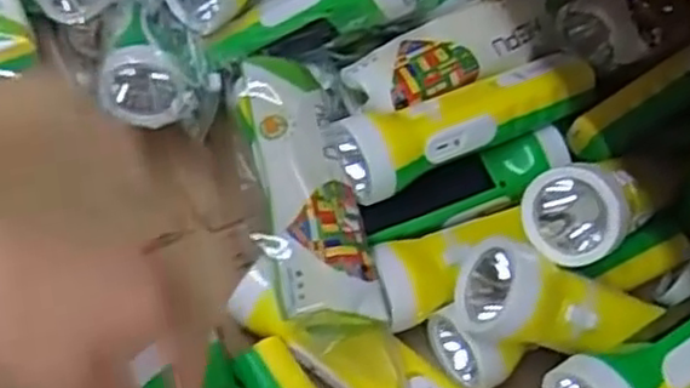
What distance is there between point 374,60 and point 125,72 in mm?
153

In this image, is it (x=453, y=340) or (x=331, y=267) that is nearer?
(x=331, y=267)

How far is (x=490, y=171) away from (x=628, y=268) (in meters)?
0.101

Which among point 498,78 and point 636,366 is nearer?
point 636,366

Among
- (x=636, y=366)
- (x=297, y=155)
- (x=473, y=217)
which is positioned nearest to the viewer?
(x=636, y=366)

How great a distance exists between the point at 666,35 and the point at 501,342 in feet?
0.743

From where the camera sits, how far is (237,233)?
0.544m

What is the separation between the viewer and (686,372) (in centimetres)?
43.2

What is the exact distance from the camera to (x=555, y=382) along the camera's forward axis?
0.438 meters

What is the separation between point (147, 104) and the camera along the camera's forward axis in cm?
53.3

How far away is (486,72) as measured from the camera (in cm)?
54.3

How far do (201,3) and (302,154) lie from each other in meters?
0.136

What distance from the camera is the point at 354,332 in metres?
0.472

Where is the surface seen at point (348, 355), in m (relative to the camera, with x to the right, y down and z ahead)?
(0.002, 0.090, 0.475)

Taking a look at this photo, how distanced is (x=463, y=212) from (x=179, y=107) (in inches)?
7.34

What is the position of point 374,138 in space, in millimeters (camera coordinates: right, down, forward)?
(17, -32, 500)

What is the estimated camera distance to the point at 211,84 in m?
0.539

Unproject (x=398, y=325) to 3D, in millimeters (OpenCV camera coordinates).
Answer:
(31, 77, 503)

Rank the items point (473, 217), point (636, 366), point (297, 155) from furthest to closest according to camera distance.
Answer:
point (473, 217) → point (297, 155) → point (636, 366)

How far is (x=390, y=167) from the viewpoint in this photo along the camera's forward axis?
0.497 meters

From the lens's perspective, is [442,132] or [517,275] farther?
[442,132]

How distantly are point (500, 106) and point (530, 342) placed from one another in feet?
0.464

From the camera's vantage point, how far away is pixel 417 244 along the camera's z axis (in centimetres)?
50.9
